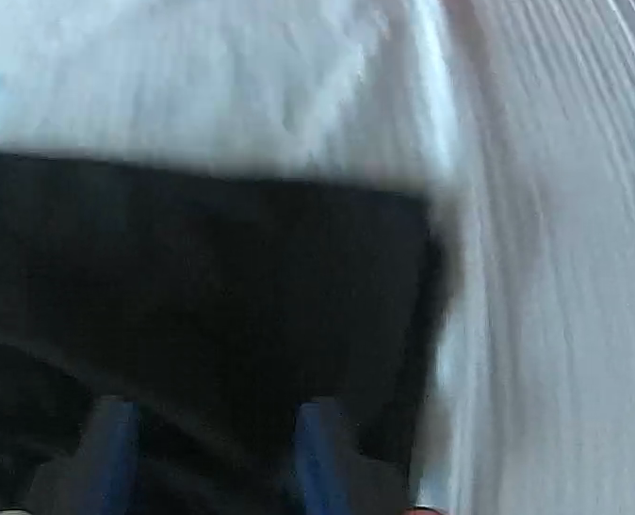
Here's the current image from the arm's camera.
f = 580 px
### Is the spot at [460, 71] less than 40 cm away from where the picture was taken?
Yes.

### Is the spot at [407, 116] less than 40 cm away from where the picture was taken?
Yes.

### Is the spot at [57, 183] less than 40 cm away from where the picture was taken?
Yes.

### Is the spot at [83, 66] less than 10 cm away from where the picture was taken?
No.

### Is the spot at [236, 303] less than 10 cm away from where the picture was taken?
No.

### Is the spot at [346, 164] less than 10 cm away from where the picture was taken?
No.

